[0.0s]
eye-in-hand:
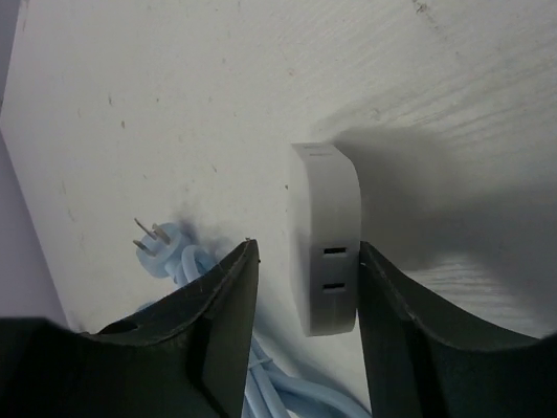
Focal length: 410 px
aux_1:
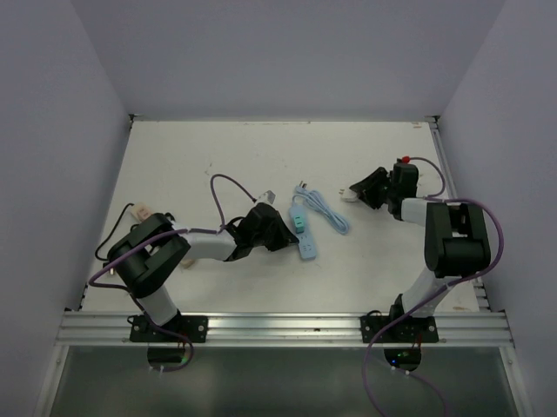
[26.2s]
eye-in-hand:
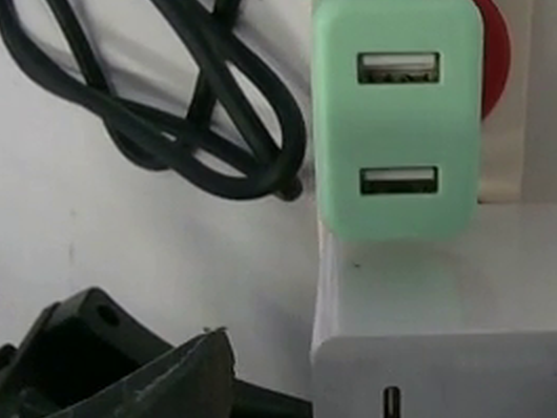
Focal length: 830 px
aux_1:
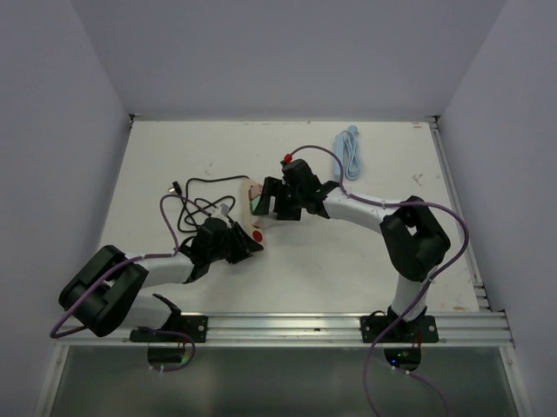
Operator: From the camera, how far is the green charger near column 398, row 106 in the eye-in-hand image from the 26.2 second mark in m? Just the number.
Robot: 0.129
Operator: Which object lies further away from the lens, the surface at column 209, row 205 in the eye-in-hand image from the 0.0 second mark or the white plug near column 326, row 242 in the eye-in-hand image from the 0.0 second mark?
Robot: surface at column 209, row 205 in the eye-in-hand image from the 0.0 second mark
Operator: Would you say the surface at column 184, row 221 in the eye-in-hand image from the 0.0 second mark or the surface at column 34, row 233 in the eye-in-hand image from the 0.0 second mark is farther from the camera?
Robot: surface at column 34, row 233 in the eye-in-hand image from the 0.0 second mark
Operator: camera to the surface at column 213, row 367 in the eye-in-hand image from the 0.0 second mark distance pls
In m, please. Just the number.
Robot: 0.081
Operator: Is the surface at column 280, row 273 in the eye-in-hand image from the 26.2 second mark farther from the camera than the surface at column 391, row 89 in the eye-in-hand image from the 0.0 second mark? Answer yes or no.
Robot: Yes
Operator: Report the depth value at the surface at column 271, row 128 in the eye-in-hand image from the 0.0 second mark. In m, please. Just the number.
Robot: 0.200
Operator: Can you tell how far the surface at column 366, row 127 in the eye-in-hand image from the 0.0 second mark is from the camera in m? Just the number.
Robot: 0.156
